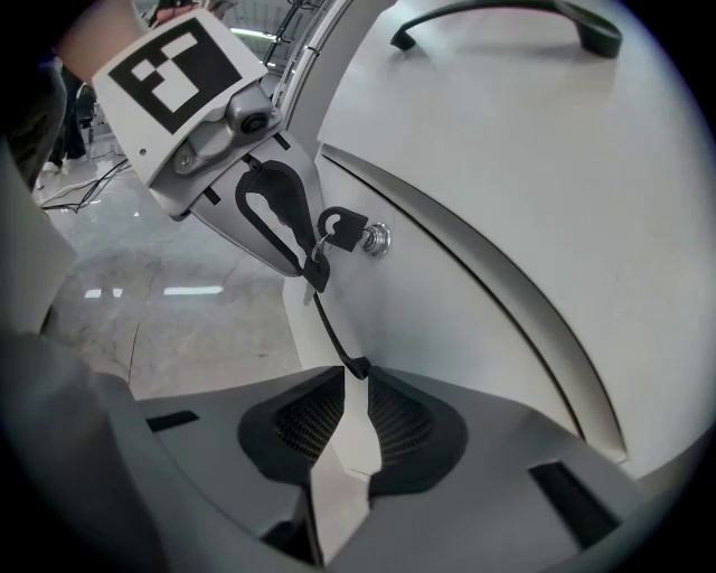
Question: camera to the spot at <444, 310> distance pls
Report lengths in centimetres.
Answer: Close to 6.8 centimetres.

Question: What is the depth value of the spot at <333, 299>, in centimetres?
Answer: Somewhere near 14.8 centimetres.

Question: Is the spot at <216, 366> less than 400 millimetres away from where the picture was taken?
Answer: yes

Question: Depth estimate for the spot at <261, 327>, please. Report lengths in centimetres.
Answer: Its depth is about 27.1 centimetres.

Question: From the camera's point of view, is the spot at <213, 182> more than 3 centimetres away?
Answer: yes

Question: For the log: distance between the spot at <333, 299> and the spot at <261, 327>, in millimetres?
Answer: Roughly 201 millimetres.

